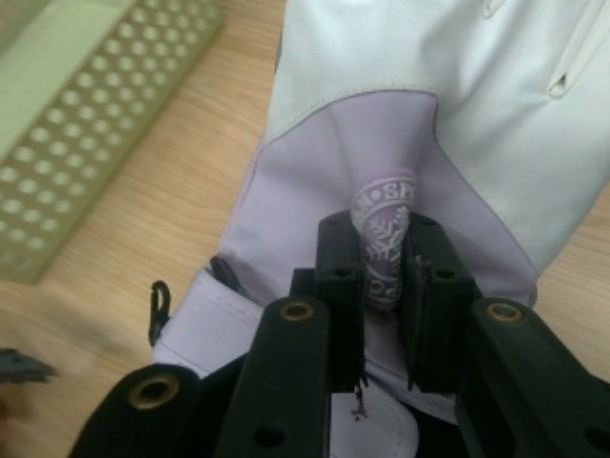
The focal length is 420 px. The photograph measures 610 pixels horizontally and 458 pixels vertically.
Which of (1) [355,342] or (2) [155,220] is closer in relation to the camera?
(1) [355,342]

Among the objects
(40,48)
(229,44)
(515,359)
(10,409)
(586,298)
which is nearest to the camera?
(515,359)

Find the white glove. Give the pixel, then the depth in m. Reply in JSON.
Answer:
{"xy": [464, 105], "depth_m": 0.092}

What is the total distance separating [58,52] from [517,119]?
440mm

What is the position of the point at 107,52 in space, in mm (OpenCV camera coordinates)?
(-130, -117, 283)

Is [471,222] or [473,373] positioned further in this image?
[471,222]

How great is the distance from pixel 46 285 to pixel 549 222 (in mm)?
322

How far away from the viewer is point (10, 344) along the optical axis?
0.293 meters

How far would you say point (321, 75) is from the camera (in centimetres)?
9.2

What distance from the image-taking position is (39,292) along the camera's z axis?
305mm

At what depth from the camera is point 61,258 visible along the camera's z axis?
31.2 centimetres

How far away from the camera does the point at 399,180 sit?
0.285 ft

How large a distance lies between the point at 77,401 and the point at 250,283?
220mm

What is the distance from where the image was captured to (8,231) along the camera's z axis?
279 mm

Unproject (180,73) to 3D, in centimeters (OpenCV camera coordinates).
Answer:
(-10.1, -12.7, 34.6)

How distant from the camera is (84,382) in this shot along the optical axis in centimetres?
27.3

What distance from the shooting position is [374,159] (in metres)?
0.088

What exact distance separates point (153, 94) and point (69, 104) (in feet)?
0.224
